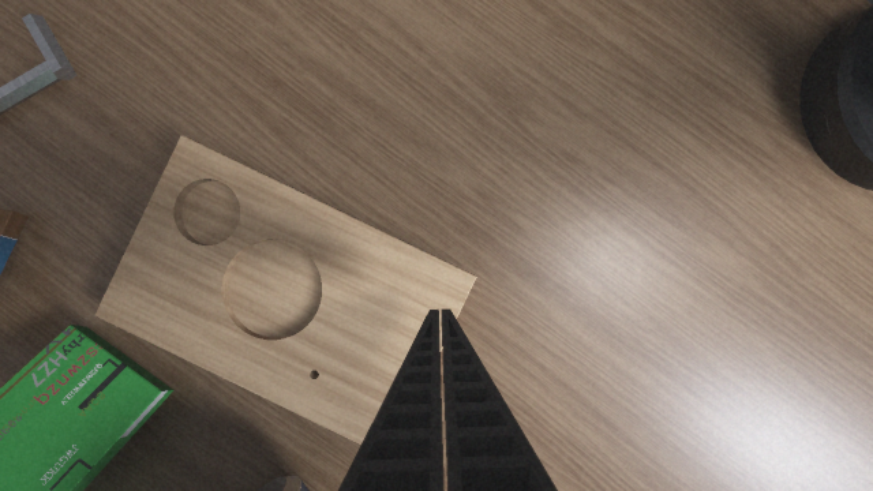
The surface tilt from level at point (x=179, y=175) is 0°.
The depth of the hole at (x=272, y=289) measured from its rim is 0.005 m.
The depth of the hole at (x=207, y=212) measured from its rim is 0.005 m.
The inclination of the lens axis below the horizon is 90°.
